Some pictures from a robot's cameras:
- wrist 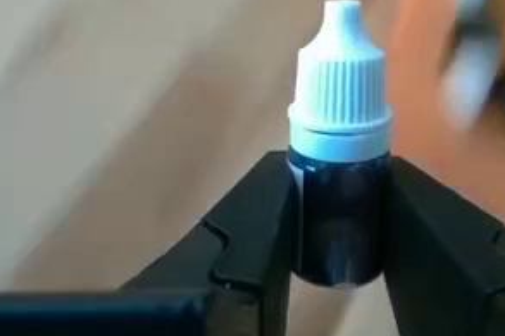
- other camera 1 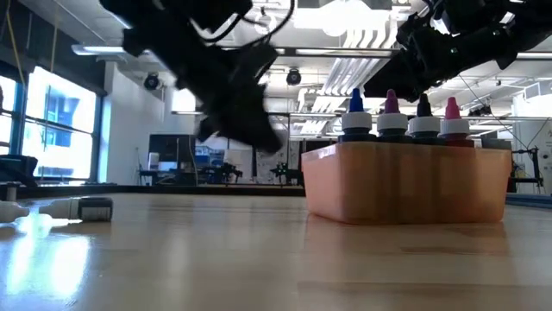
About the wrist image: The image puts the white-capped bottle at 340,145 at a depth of 0.09 meters.
